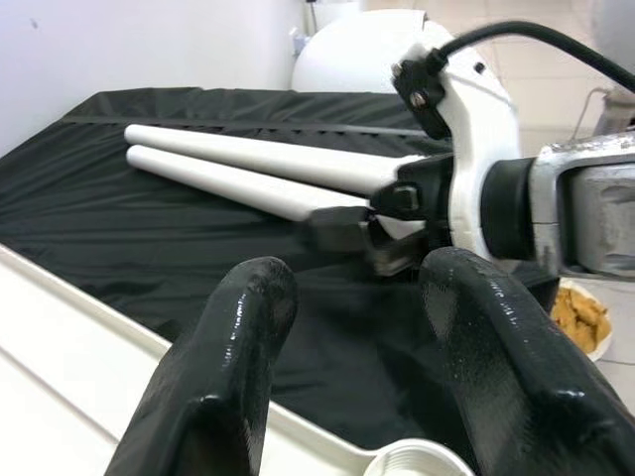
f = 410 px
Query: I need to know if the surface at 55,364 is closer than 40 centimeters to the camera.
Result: yes
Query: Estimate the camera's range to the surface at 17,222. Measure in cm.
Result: approximately 46 centimeters
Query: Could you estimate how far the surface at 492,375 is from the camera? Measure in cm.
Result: approximately 7 centimeters
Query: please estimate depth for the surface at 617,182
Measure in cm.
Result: approximately 15 centimeters
